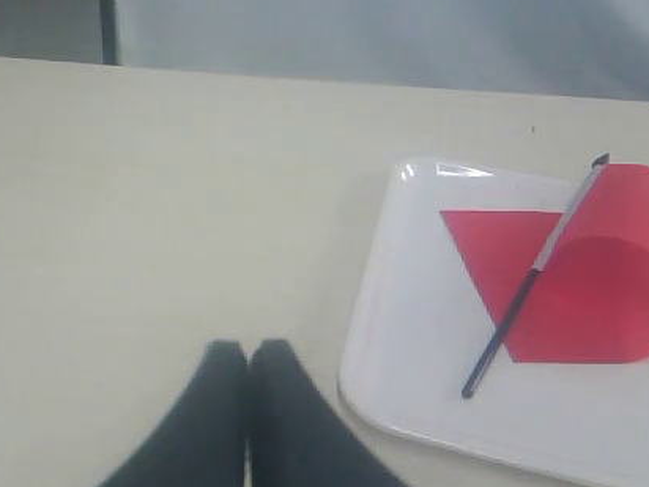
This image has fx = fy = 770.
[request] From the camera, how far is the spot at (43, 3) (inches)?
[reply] 97
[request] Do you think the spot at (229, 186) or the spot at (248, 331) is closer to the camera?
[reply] spot at (248, 331)
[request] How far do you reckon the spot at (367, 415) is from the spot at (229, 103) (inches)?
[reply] 13
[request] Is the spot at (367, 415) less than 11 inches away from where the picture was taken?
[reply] No.
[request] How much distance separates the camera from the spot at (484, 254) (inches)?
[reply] 19
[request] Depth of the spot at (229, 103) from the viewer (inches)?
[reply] 24
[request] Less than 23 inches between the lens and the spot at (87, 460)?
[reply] Yes.
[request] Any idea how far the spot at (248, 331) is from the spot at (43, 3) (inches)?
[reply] 94
